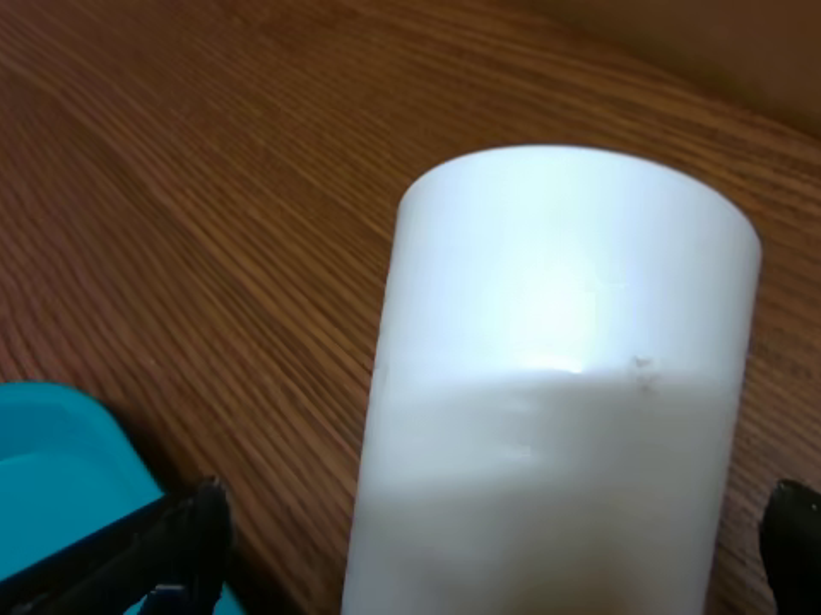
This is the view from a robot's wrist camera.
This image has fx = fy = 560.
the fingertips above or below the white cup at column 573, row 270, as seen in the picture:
below
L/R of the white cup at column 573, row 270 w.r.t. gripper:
right
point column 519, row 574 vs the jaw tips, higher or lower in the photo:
lower
